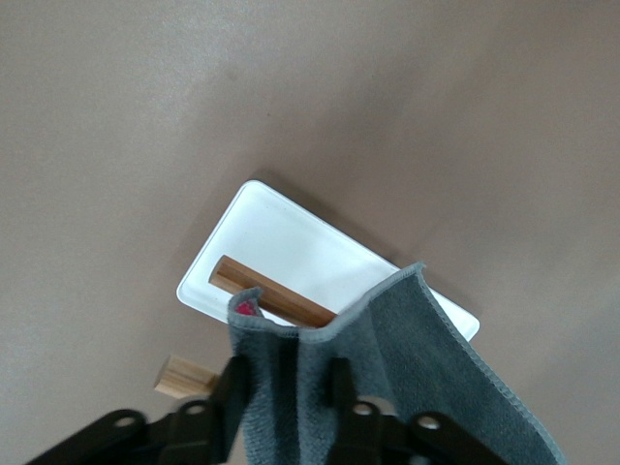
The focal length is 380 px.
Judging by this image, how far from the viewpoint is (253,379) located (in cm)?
14.8

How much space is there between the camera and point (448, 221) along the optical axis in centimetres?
30.1

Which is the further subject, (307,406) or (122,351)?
(122,351)

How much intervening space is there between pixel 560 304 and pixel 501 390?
0.190 m

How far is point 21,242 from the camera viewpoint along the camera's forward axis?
0.251 m

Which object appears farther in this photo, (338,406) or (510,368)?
(510,368)

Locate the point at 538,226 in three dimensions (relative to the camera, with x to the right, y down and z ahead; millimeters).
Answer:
(192, -9, 317)

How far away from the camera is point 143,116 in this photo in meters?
0.238

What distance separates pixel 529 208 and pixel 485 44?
136mm

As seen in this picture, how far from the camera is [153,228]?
263mm

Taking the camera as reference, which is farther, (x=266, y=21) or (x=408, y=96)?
(x=408, y=96)

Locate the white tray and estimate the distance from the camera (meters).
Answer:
(291, 252), 0.281 meters

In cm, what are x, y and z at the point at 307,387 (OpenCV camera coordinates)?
(-0.2, 6.0, 14.9)

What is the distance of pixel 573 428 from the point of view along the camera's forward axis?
16.46 inches

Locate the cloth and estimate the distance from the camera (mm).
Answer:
[407,349], 204 mm

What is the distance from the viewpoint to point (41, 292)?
26.5cm

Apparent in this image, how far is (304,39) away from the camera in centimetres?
23.8
